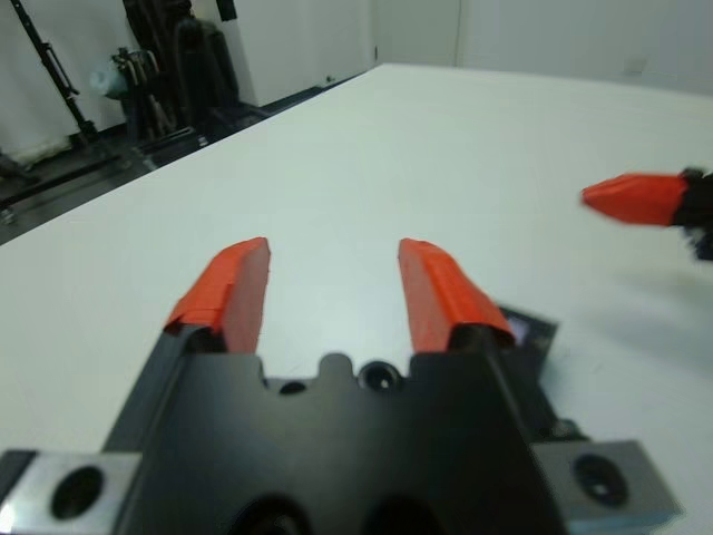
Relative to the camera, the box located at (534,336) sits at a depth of 20.6 centimeters.
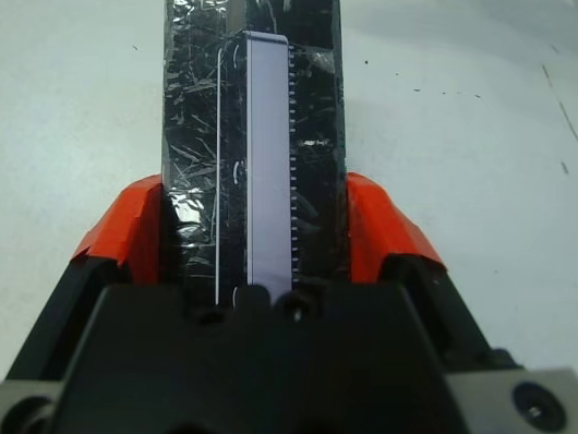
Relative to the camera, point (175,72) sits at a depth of 11.2 centimeters.
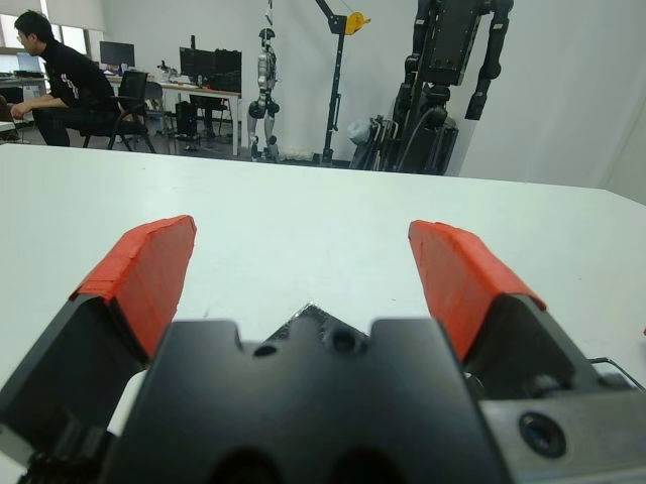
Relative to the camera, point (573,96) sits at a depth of 220.4 centimeters.
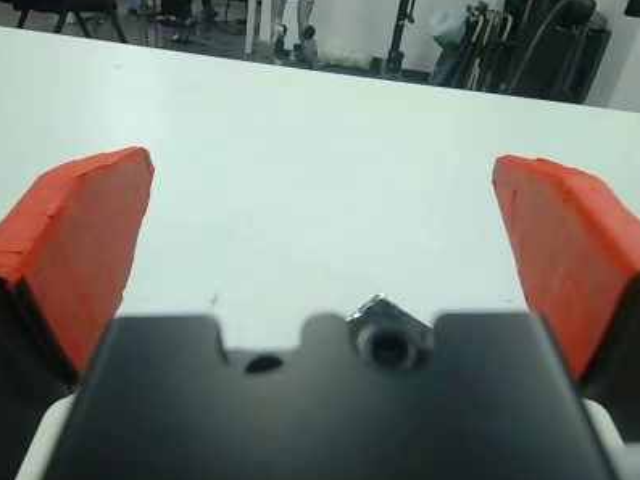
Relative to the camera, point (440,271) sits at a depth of 27.0 centimeters.
